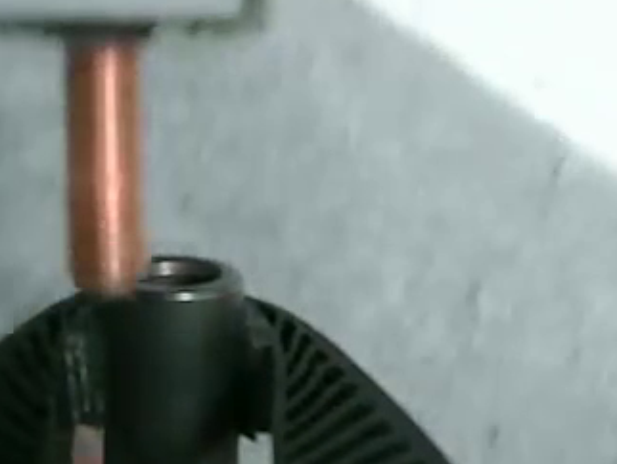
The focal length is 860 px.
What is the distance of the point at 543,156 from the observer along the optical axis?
42.4cm

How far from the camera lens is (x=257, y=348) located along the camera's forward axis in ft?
0.381

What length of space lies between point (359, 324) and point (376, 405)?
18.6cm

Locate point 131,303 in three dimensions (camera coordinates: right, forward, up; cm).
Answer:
(-2.2, 10.9, -0.9)

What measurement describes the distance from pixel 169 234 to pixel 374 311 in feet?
0.240

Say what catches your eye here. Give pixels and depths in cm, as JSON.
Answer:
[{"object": "black cylindrical sleeve", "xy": [169, 409], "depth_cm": 11.1}]

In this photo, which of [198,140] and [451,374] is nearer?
[451,374]

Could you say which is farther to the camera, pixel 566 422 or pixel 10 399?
pixel 566 422

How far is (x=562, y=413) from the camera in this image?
30.0 cm

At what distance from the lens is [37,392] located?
0.099m

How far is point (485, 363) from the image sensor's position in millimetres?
302

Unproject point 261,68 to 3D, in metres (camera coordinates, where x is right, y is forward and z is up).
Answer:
(-0.021, 0.379, 0.073)

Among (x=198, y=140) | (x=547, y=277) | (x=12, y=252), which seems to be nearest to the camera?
(x=12, y=252)

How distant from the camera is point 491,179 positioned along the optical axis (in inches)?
15.37

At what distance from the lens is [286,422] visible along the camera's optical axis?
10.2 cm

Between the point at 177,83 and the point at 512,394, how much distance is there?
170 mm

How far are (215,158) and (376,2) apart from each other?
0.197 meters

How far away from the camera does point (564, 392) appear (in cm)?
30.8
